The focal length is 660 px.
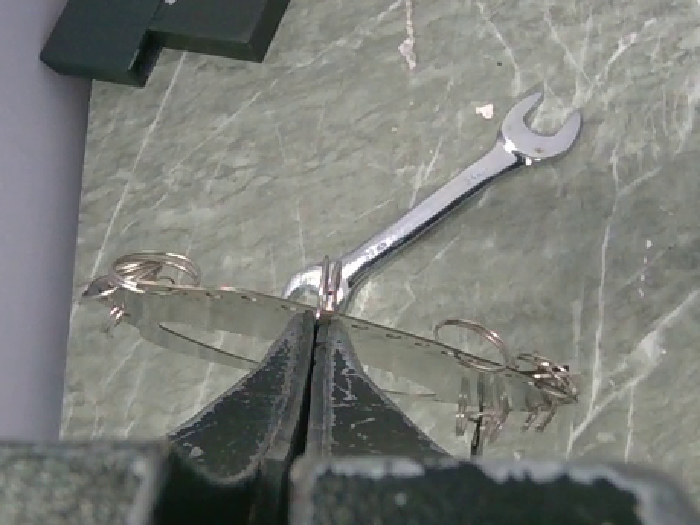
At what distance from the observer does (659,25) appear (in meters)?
0.42

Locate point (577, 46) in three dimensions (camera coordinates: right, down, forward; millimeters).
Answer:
(152, -144, 437)

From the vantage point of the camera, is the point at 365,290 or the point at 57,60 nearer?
the point at 365,290

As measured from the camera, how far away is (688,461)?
34.4cm

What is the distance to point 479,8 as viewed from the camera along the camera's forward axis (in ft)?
1.54

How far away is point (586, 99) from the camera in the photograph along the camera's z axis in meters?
0.42

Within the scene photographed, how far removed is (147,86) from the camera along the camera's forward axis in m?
0.54

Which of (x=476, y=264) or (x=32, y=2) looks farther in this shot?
(x=32, y=2)

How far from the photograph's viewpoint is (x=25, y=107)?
1.737 ft

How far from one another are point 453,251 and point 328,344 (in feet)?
1.00

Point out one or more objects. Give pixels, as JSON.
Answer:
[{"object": "keyring", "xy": [206, 318]}]

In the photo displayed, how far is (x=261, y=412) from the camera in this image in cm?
9.0

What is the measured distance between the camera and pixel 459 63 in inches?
18.11

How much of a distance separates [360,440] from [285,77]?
457 mm

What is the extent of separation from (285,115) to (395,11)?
114 mm

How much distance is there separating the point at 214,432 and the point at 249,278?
0.38 meters

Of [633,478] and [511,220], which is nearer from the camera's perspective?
[633,478]

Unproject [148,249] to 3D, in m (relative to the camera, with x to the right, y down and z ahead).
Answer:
(-0.150, -0.010, 0.491)
